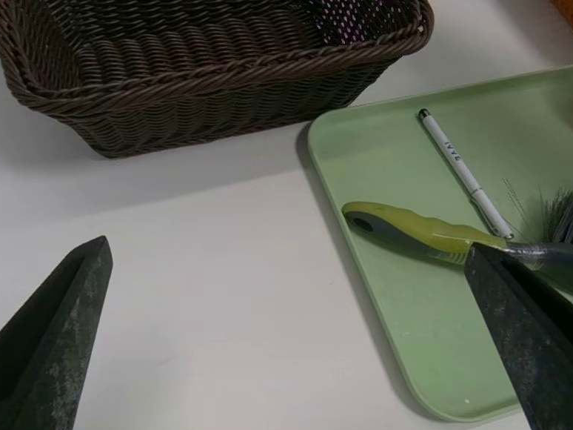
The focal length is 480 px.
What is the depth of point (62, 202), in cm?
37.6
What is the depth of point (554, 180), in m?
0.397
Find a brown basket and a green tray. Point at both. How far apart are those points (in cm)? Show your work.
Brown basket: at (127, 82), depth ~ 30.2 cm
Green tray: at (535, 145), depth ~ 41.4 cm
Gap across the image ~ 32.7 cm
Depth gap = 41.4 - 30.2 = 11.2 cm
Straight-line distance = sqrt(gap across the image**2 + depth gap**2) = sqrt(32.7**2 + 11.2**2) = 34.6 cm
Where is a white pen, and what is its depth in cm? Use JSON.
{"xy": [503, 230], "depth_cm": 36.5}
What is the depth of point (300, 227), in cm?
37.1
